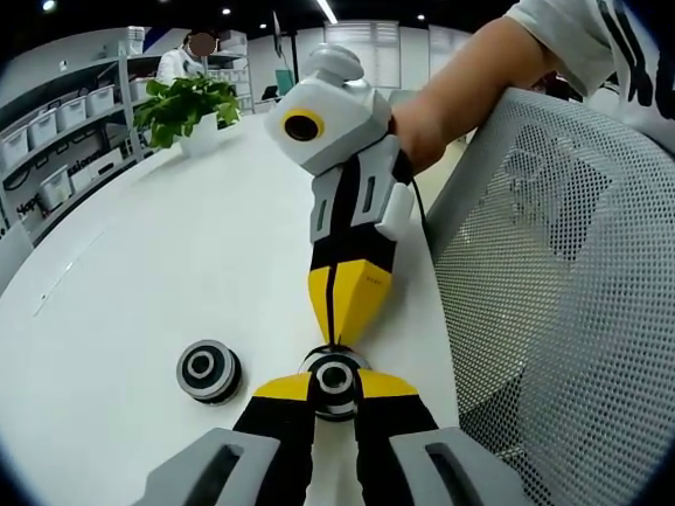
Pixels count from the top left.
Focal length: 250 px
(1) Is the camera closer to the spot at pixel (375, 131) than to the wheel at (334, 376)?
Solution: no
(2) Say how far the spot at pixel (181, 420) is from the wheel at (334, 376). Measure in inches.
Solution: Roughly 4.2 inches.
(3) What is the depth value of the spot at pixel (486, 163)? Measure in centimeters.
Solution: 20.6 centimeters from the camera.
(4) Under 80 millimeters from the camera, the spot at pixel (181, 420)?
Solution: no
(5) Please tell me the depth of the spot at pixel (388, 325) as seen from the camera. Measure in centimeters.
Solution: Close to 16.9 centimeters.
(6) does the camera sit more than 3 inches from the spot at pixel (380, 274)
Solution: yes
